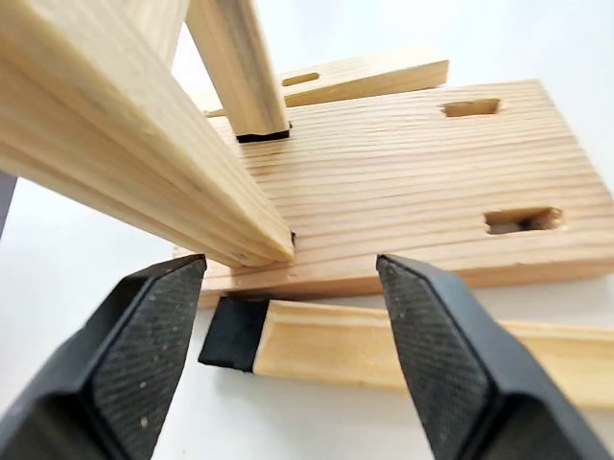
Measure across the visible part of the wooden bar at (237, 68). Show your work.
Real size ≈ 3.1 cm
Edge pixels: (211, 77), (269, 58)
Size in the image = √((269 - 211)² + (77 - 58)²) = 61 px
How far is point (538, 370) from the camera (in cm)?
5.2
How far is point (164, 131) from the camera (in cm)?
6.2
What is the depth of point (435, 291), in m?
0.07
